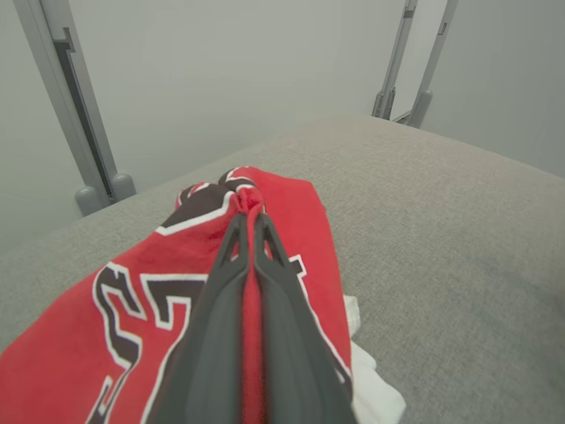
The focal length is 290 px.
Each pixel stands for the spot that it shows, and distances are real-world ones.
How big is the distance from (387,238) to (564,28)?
84.3 cm

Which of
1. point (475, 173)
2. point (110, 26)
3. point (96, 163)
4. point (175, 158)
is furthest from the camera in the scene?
point (175, 158)

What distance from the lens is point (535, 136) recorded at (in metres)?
0.816

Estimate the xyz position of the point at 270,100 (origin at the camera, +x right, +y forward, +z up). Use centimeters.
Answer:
(-3.1, 73.8, 28.8)

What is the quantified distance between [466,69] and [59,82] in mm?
1031

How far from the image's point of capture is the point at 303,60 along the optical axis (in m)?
0.747

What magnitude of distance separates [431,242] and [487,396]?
12.1 centimetres

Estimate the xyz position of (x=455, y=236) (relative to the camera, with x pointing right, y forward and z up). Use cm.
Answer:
(15.6, 27.3, -2.2)

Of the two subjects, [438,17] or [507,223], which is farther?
[438,17]

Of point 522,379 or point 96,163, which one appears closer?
point 522,379

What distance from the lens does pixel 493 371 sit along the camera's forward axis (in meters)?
0.184

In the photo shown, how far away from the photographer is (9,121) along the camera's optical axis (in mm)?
381

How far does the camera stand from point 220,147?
703mm

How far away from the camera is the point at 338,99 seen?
948 mm

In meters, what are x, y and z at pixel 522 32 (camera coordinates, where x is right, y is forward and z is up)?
(0.614, 0.739, 0.459)

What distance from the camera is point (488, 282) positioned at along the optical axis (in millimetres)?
236

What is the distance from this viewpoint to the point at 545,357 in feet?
0.644

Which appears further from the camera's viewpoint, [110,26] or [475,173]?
[110,26]

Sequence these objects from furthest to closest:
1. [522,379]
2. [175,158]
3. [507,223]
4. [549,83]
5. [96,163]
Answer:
[549,83] → [175,158] → [96,163] → [507,223] → [522,379]

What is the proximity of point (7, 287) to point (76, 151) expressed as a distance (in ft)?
1.189

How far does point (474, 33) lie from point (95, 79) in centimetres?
97.1

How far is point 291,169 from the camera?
1.132ft

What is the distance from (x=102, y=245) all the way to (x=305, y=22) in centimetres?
69.7
